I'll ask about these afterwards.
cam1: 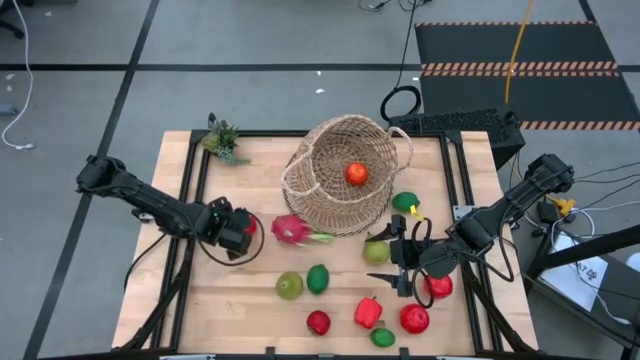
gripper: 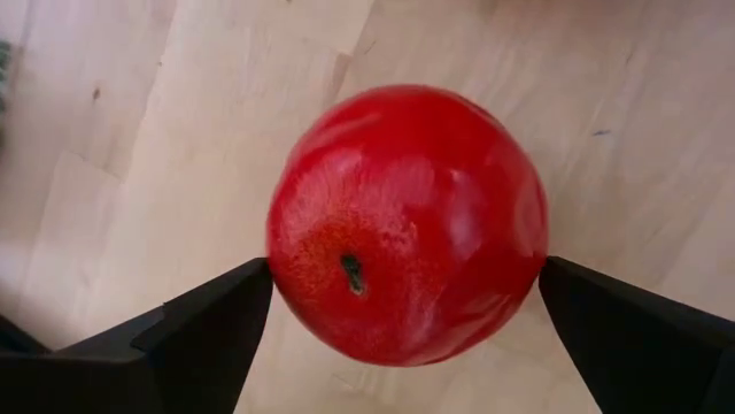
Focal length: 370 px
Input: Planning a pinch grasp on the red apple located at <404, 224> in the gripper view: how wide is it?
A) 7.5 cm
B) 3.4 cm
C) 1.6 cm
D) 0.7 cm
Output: A
